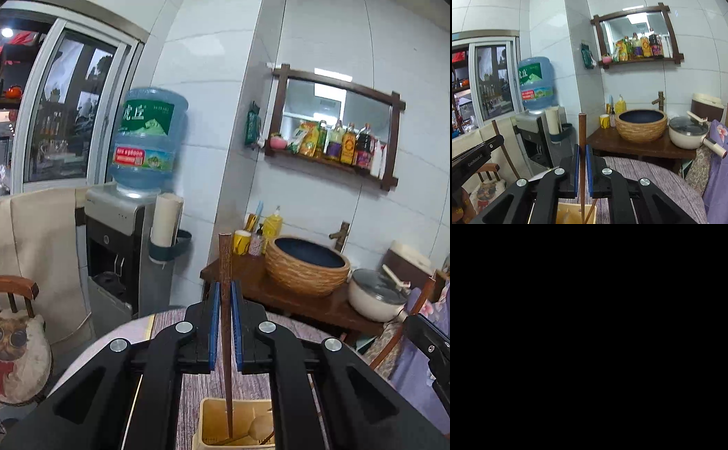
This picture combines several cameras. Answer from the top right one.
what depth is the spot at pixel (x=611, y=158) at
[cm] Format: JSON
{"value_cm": 62.1}
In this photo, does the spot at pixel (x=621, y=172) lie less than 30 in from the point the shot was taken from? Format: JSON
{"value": true}
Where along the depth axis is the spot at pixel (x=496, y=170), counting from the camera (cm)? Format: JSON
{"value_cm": 54.3}
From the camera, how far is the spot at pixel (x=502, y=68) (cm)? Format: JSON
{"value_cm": 84.4}
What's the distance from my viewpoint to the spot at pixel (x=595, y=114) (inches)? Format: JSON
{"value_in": 41.0}
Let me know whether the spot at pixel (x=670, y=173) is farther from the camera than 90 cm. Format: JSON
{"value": false}
